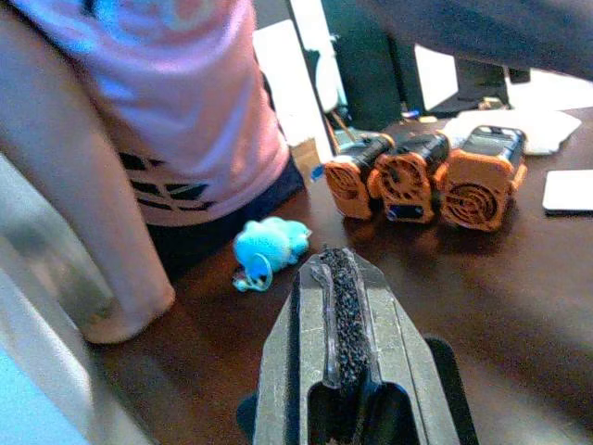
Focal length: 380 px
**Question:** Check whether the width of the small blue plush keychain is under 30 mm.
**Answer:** No.

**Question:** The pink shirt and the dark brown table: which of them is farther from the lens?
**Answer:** The pink shirt.

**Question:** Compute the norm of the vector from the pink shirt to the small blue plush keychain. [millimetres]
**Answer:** Roughly 201 mm.

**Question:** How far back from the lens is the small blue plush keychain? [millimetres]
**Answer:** Roughly 454 mm.

